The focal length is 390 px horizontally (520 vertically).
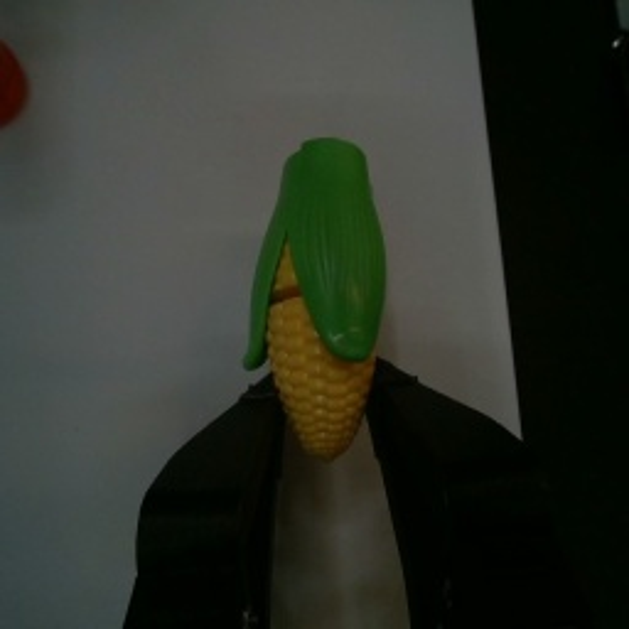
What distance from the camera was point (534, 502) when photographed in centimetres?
7.2

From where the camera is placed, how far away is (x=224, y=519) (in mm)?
70

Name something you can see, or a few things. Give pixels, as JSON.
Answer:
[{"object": "corn", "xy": [320, 332]}]
